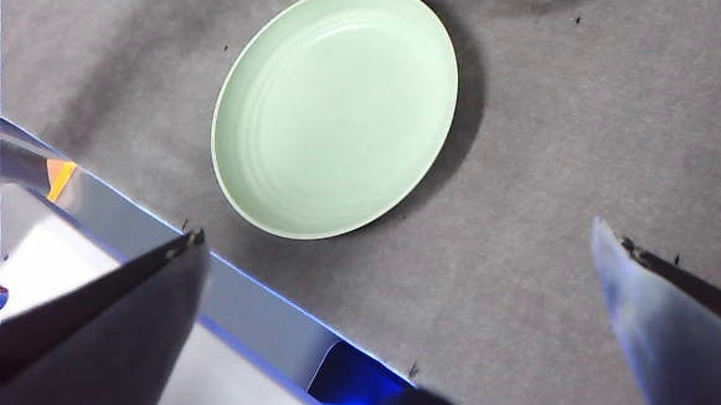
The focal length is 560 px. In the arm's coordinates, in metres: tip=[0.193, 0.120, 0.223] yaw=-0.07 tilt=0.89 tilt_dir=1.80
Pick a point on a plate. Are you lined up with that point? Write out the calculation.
Plate: pixel (336, 106)
Spot straight below the gripper: (534, 346)
Offset right in the image: about -0.129 m
Offset up in the image: about 0.173 m
Image right, in the arm's axes = (cos(yaw), sin(yaw)) = (cos(-0.07), sin(-0.07)) = (0.998, -0.070)
Image up, in the arm's axes = (-sin(yaw), cos(yaw)) = (0.070, 0.998)
Move = offset right * image right + offset up * image up = -0.129 * (0.998, -0.070) + 0.173 * (0.070, 0.998) = (-0.117, 0.182) m
Target = tip + move = (0.193, 0.120) + (-0.117, 0.182) = (0.076, 0.302) m
Distance to move = sqrt((-0.117)^2 + 0.182^2) = 0.216 m
Lined up (within 0.02 m)? 0.216 >= 0.02, so no
